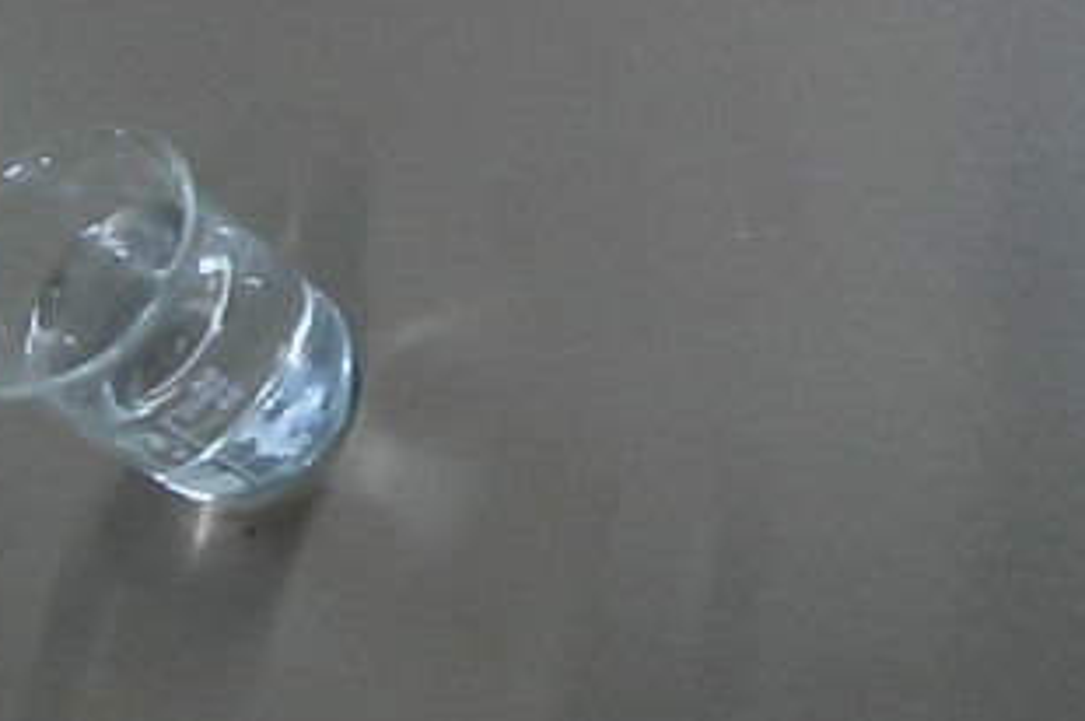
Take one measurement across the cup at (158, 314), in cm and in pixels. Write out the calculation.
Physical size ~ 4.4 cm
Opposite edges: (95, 441), (214, 203)
Size in pixels = sqrt((214 - 95)**2 + (441 - 203)**2) = 266 px
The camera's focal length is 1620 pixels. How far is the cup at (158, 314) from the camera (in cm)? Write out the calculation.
Depth = focal length * physical size / size in pixels = 1620 * 4.4 / 266 = 26.8 cm
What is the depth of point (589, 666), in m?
0.267
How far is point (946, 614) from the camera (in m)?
0.253
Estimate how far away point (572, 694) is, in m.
0.266
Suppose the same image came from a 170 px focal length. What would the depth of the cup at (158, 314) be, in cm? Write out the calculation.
Depth = focal length * physical size / size in pixels = 170 * 4.4 / 266 = 2.8 cm
